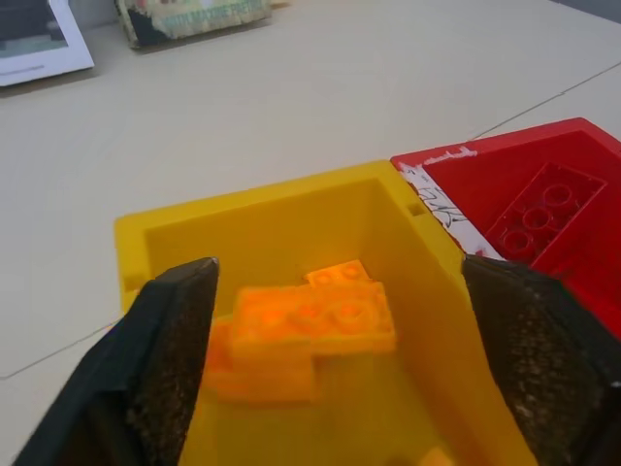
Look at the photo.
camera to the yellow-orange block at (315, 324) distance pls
5.7 inches

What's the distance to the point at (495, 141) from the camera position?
7.2 inches

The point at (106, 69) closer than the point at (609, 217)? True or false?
false

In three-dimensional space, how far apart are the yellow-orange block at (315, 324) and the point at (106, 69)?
15.1 inches

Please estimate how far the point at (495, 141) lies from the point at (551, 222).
2.1 inches

